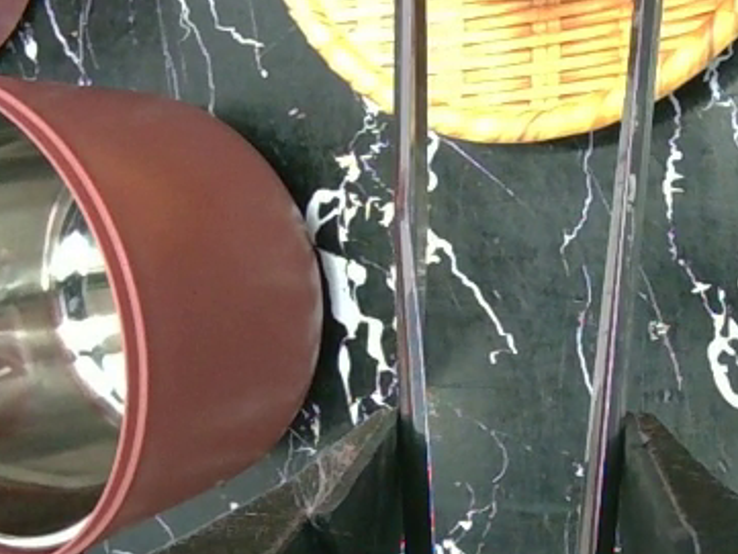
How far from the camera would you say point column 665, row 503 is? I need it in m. 0.093 metres.
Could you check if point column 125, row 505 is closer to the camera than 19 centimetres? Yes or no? No.
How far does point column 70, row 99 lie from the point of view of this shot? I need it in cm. 27.1 centimetres.
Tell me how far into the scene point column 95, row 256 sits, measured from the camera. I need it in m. 0.367 metres.
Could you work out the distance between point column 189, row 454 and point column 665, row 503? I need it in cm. 19.3 centimetres.
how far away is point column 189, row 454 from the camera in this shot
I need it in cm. 26.6 centimetres.
